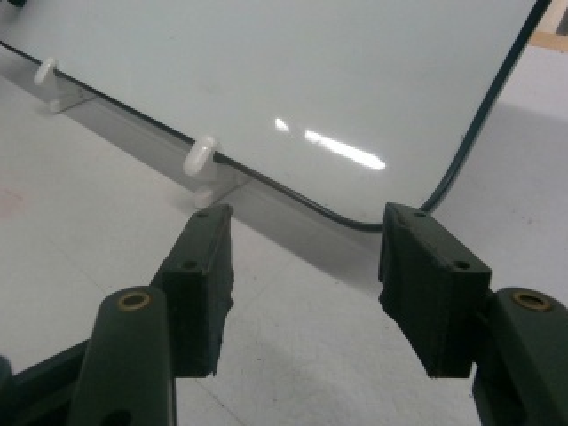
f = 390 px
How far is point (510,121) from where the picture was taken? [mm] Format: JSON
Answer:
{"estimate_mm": 268}
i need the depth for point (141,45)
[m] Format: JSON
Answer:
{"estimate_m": 0.235}
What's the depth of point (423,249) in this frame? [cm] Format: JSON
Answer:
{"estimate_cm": 8.1}
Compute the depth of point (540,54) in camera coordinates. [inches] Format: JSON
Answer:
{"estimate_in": 13.6}
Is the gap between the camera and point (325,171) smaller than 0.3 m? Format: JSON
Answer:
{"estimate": true}
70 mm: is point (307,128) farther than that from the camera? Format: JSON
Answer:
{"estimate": true}
